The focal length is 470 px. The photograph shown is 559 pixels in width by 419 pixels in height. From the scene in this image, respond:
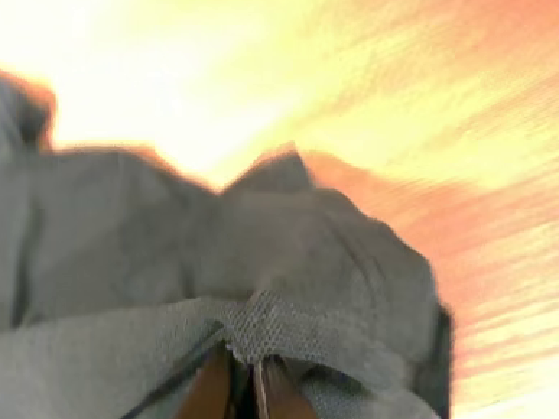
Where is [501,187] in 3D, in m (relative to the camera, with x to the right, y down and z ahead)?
(0.148, -0.015, 0.325)

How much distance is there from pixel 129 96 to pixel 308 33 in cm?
17.4

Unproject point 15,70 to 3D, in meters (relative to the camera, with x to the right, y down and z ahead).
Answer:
(-0.286, -0.151, 0.478)

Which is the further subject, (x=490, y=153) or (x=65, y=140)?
(x=65, y=140)

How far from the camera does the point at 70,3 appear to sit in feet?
1.567

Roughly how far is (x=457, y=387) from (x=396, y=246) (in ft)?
0.310

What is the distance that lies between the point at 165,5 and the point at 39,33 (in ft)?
0.506

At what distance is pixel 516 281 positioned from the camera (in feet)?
1.018

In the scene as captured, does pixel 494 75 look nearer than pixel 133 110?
Yes

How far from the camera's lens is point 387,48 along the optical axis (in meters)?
0.369

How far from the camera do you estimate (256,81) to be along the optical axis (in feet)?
1.292

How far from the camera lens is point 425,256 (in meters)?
0.328

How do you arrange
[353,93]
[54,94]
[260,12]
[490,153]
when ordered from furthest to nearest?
[54,94]
[260,12]
[353,93]
[490,153]

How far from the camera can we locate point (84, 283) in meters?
0.392

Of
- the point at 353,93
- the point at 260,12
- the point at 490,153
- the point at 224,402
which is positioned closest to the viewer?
the point at 224,402

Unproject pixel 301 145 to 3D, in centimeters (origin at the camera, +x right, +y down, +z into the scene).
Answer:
(1.6, -5.1, 37.0)

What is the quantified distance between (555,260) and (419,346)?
3.96 inches

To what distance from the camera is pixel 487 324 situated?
12.16 inches

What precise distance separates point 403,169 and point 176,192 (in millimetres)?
181

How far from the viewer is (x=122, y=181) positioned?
40.4 centimetres

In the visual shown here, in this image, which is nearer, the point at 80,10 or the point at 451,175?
the point at 451,175

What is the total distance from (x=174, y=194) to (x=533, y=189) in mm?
263

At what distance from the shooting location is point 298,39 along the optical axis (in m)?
0.392
